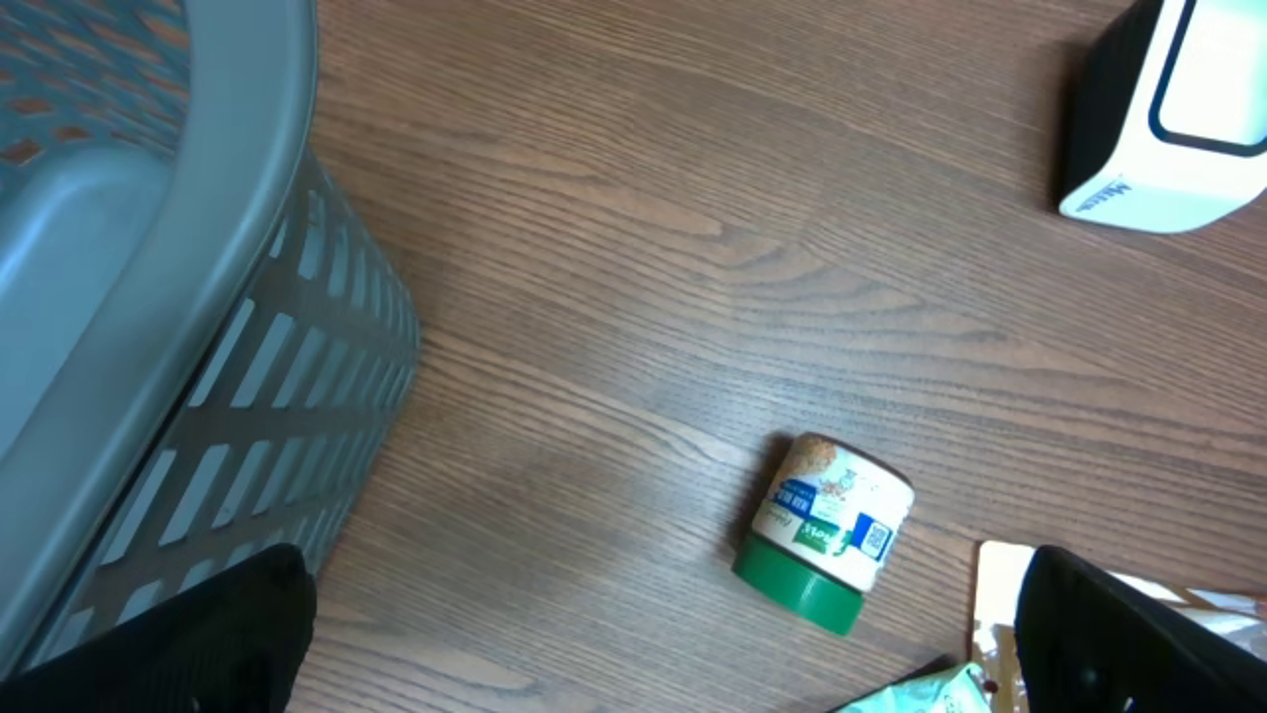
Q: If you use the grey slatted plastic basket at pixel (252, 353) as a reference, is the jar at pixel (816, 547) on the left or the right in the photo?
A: Right.
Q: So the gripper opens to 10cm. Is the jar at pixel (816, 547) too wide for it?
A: Nope.
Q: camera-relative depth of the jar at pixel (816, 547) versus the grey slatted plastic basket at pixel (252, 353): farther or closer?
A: Farther.
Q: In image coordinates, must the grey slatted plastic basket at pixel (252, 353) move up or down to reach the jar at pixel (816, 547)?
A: Down.
